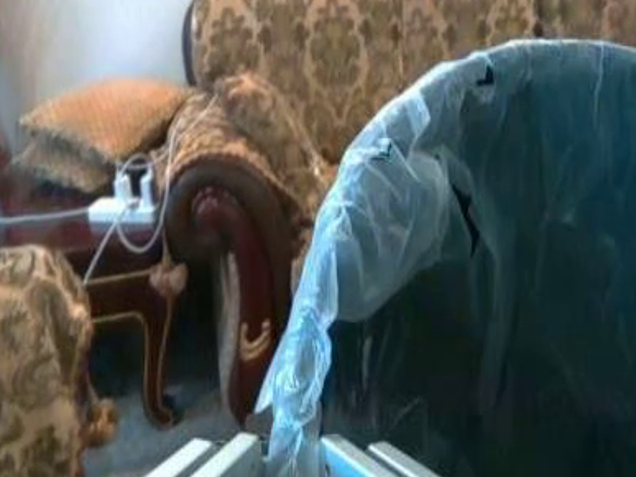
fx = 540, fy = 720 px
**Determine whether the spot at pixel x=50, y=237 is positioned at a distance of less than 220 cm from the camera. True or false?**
True.

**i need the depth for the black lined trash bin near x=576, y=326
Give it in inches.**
~9.9 in.

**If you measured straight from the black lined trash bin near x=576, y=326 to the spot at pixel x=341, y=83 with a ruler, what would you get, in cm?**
~169.2 cm.

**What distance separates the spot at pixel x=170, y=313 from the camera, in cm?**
~145.0 cm.

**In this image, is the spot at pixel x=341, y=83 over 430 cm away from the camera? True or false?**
False.

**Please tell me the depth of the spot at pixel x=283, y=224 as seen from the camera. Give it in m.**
~1.390 m.

